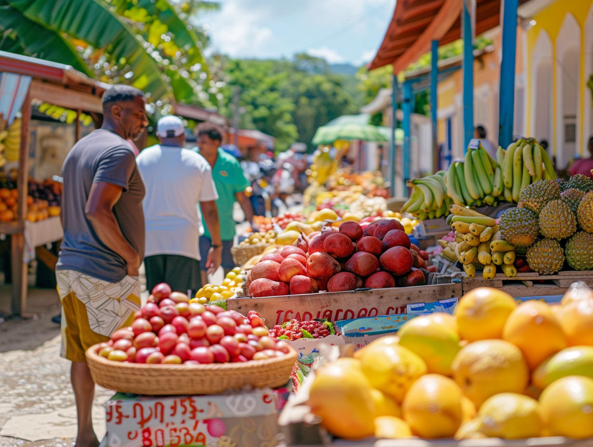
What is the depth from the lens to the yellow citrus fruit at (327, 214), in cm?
571.1
